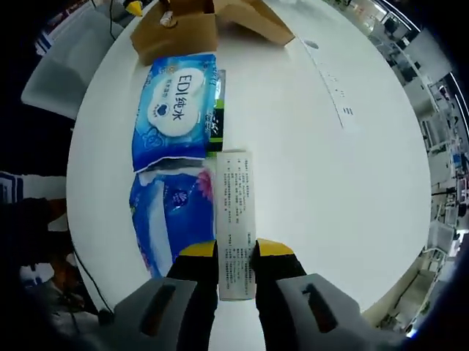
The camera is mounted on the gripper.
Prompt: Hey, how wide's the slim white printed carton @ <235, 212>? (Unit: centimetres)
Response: 2.8

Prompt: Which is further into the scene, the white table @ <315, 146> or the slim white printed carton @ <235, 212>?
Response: white table

